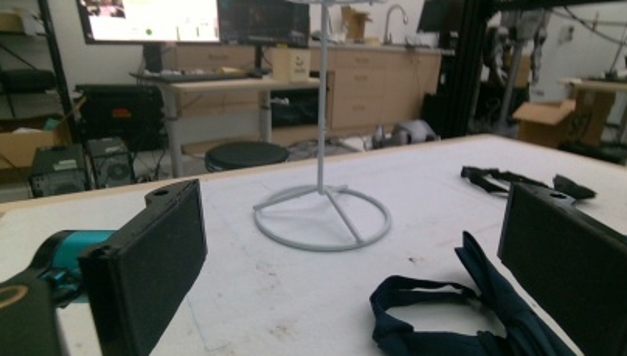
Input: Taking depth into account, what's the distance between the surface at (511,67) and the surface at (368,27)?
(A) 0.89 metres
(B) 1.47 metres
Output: B
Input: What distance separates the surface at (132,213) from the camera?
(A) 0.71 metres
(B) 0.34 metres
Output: B
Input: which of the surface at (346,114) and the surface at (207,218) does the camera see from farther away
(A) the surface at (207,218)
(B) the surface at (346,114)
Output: B
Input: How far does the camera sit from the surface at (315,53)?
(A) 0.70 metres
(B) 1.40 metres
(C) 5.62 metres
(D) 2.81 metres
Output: D
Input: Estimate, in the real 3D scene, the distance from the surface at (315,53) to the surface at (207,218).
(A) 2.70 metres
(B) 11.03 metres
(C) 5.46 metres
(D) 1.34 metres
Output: A
